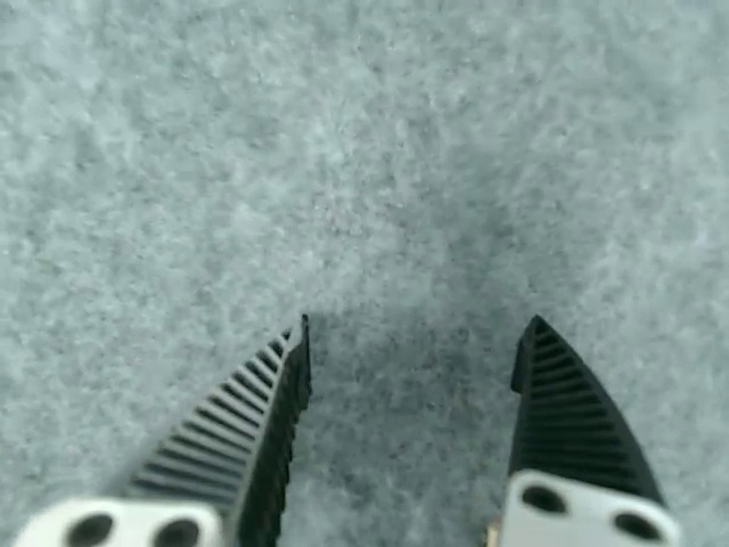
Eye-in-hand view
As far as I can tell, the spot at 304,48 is 4.4 inches from the camera.
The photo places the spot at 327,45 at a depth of 4.4 inches.
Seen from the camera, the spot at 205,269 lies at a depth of 4.6 inches.
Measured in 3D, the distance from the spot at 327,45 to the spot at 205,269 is 2.2 inches.
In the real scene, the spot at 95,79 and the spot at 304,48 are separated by 1.7 inches, point to point.
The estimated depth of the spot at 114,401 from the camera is 4.6 inches.
